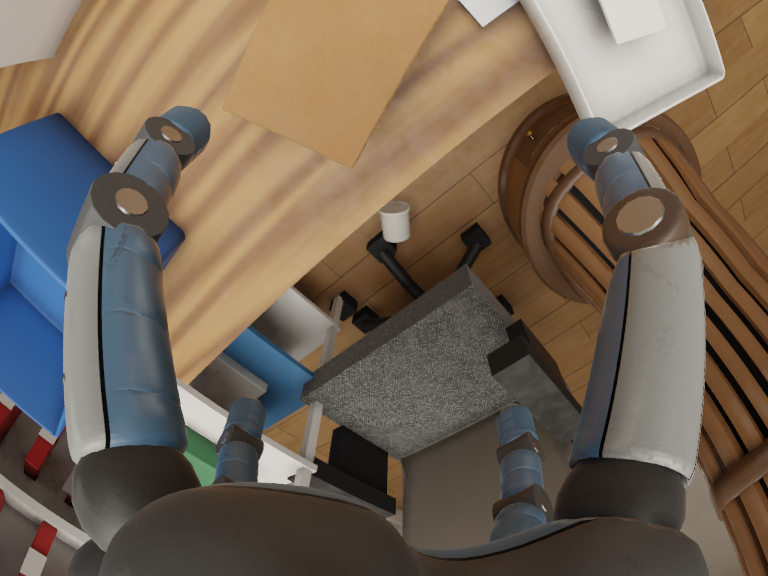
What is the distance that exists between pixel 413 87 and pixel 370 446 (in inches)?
36.53

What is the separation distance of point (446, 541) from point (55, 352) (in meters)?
0.89

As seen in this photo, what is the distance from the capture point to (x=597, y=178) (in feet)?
0.33

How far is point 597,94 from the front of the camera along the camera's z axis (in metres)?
0.32

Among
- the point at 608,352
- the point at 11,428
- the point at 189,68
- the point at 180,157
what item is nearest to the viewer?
the point at 608,352

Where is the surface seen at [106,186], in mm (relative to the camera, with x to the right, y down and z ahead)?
(-62, -23, 70)

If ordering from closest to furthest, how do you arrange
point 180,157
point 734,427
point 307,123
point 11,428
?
point 180,157 → point 307,123 → point 734,427 → point 11,428

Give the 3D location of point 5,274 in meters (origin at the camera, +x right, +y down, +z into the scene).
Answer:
(-0.656, -0.023, 0.443)

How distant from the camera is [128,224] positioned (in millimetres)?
70

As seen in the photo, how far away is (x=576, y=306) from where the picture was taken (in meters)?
1.39

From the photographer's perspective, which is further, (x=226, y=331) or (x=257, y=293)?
(x=226, y=331)

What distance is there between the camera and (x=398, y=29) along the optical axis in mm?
234

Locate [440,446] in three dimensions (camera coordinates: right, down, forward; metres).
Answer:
(0.155, 0.434, 0.994)

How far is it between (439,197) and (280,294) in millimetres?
813

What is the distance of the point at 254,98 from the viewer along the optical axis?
0.26 metres

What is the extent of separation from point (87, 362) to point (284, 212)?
1.267 feet

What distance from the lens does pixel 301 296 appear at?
113.8cm

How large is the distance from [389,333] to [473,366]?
0.683ft

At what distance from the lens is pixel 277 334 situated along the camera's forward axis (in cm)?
122.0

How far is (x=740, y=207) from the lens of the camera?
1097mm

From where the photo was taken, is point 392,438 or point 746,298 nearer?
point 746,298

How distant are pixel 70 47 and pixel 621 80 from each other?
629 mm

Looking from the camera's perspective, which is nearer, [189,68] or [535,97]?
[189,68]
